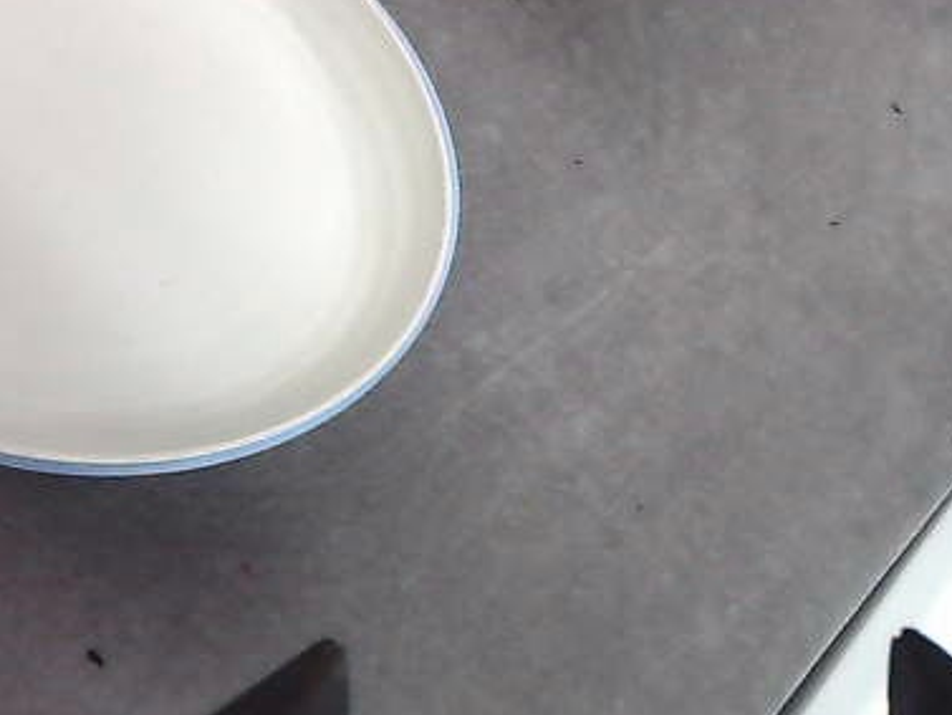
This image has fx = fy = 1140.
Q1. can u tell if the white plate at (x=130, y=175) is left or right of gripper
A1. left

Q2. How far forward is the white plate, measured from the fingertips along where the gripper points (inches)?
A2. 8.9

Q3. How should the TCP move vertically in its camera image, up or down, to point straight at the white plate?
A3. up

